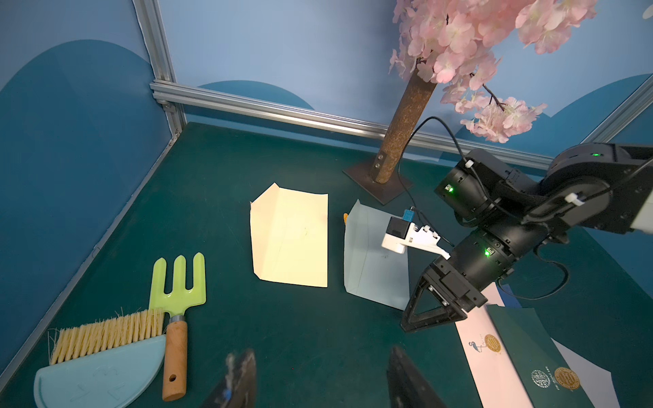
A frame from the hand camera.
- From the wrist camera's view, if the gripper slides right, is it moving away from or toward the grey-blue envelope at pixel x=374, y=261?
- toward
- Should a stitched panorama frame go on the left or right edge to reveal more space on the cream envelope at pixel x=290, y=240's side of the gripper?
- left
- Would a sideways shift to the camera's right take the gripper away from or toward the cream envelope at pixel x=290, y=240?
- away from
